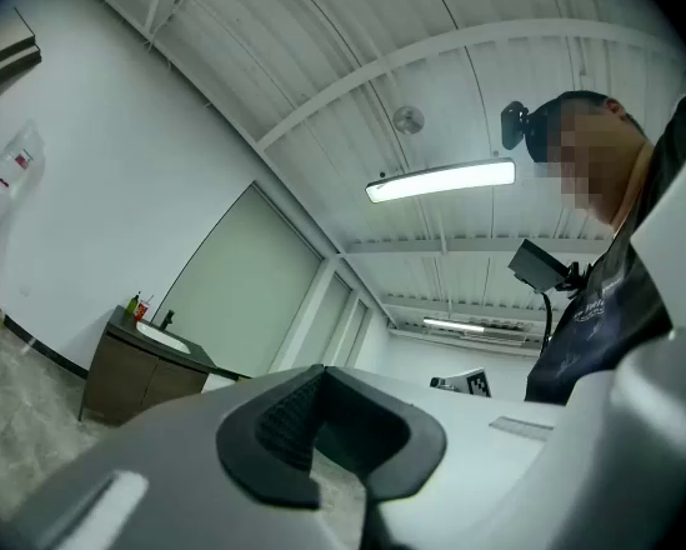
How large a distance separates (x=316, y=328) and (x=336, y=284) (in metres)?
0.85

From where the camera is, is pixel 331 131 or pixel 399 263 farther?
pixel 399 263

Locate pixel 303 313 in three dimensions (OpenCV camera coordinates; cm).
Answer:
(-54.6, 52.9, 252.4)

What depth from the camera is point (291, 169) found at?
75.73 inches

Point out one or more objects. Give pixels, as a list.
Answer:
- cabinet (134, 378)

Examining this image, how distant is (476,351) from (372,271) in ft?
10.19

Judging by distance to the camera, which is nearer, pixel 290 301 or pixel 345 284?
pixel 290 301

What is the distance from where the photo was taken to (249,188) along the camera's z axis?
186.3cm

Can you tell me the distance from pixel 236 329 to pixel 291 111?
7.432 ft

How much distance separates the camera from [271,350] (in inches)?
87.24

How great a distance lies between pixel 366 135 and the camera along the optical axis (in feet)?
4.71

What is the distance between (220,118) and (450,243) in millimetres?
2862

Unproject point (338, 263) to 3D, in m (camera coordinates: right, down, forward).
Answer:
(-0.079, -0.193, 3.045)

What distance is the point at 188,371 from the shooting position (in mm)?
910

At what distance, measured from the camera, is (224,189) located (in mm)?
1516

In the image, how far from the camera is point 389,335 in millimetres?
4982

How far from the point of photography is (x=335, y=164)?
179.0cm

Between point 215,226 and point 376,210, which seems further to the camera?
point 376,210
